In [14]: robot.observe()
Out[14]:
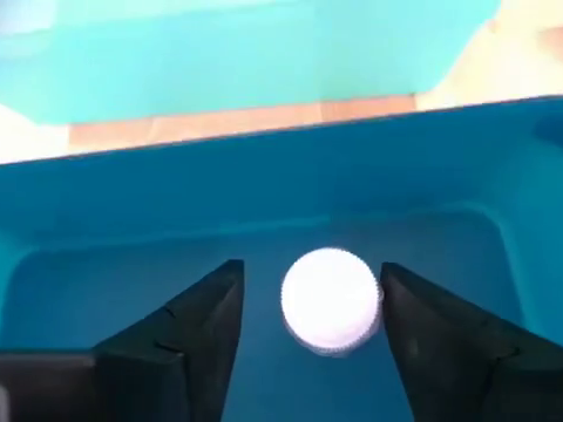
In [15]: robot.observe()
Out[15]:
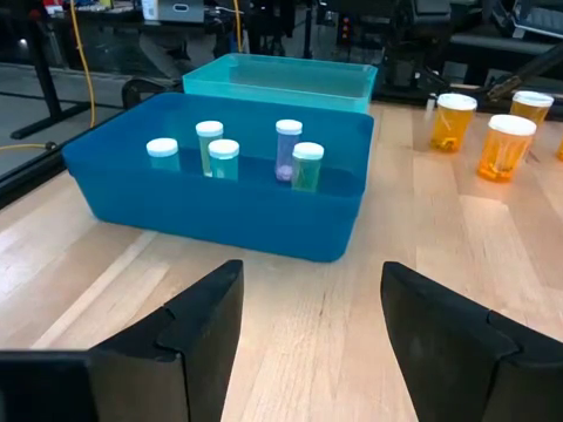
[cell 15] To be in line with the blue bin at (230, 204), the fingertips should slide 0.049 meters left.
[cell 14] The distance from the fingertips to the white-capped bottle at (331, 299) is 0.011 meters.
